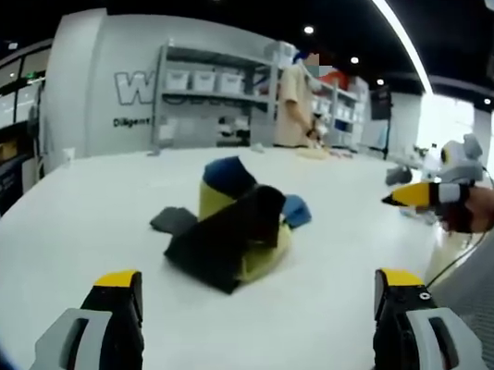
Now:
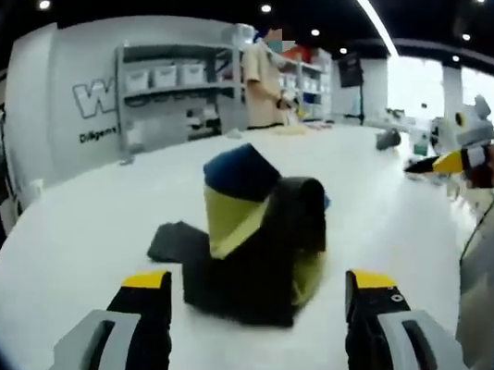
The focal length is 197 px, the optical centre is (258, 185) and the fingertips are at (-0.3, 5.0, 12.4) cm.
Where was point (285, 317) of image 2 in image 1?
[229, 284]
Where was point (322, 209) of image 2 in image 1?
[277, 214]
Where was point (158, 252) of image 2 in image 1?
[159, 224]
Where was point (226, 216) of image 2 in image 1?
[211, 206]
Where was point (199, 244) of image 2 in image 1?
[189, 224]
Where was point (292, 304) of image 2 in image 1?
[235, 278]
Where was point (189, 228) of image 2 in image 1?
[187, 213]
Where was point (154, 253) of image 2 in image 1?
[156, 224]
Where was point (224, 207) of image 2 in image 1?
[212, 197]
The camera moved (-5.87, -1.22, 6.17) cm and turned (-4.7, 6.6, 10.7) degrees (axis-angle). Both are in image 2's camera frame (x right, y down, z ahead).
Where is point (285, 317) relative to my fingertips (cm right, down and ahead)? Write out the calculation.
Match in image 1: (229, 284)
Lens distortion: too large to triangulate
Depth by eye ≈ 13.9 cm
Right of the camera ≈ 2.3 cm
Down from the camera ≈ 11.2 cm
From the fingertips = (right, down, depth) − fingertips = (2.3, 11.2, 13.9) − (-0.3, 5.0, 12.4) = (2.6, 6.2, 1.5) cm
Between the fingers? no
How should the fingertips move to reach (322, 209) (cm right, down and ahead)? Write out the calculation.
Match in image 1: (277, 214)
Lens distortion: small
With the camera's turn undone = (277, 214) rotated by (4.7, -6.6, -10.7) degrees = (258, 196)
Shift in x = 258 − 322 = -64 px
Pixels from centre = 258 − 258 = 0 px
Depth = (focal length × move right − pixels from centre × move ahead) ÷ shift = (197 × (-5.87) − 0 × 6.17) ÷ (-64) = (-1156.39 − 0) ÷ (-64) = -1156.39 ÷ (-64) = 18.1 cm
Right of the camera ≈ 6.1 cm
Down from the camera ≈ 2.3 cm
From the fingertips = (right, down, depth) − fingertips = (6.1, 2.3, 18.1) − (-0.3, 5.0, 12.4) = (6.4, -2.7, 5.7) cm
Between the fingers? no
